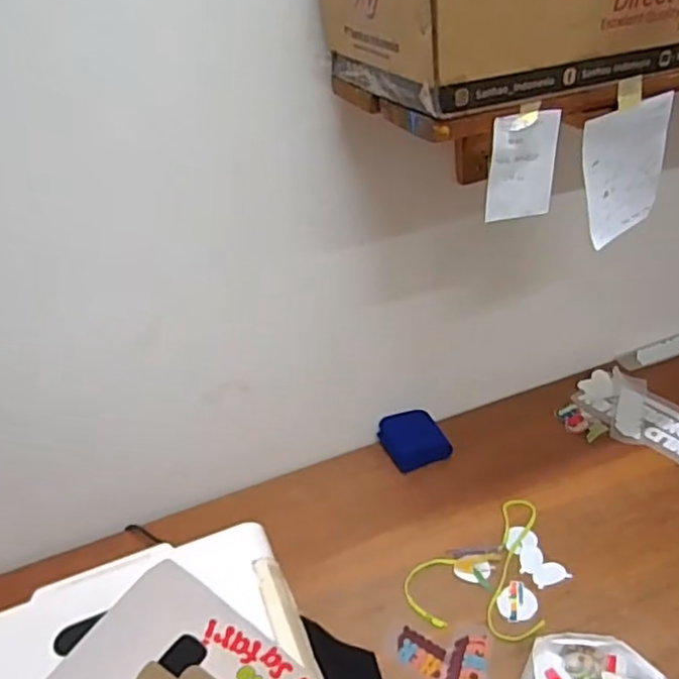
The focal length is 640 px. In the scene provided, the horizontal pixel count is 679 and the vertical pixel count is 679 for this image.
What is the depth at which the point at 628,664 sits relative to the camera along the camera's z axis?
0.77 meters

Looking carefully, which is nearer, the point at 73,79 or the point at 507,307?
the point at 73,79

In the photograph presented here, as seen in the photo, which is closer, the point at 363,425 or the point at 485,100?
the point at 485,100

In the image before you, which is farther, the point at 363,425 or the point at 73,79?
the point at 363,425

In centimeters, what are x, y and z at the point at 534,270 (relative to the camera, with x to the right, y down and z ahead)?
(38.0, -12.9, 123.5)

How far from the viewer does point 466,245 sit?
113.1 centimetres

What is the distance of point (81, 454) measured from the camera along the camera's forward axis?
1081 millimetres

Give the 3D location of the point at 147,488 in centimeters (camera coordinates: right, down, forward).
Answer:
(-33.3, 26.7, 114.4)

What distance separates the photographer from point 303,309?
1.14 meters

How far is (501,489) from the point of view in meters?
1.09

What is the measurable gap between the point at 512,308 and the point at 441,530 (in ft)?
1.52

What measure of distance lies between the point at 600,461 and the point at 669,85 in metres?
0.66

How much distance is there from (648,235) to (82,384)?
113.9 cm

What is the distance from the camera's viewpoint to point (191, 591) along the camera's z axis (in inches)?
10.85

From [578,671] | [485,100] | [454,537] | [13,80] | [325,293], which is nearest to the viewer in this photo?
[485,100]

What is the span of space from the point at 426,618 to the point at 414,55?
731 mm

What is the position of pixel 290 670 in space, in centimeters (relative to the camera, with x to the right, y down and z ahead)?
(-2.2, 14.5, 26.9)

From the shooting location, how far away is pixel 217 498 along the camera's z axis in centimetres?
117.5

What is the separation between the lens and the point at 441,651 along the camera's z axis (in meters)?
0.85

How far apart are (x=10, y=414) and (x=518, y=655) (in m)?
0.83

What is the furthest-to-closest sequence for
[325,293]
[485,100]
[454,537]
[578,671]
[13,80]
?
[325,293] > [454,537] > [13,80] > [578,671] > [485,100]

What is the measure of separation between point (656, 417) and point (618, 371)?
5.60 inches

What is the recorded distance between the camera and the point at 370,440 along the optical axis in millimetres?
1233
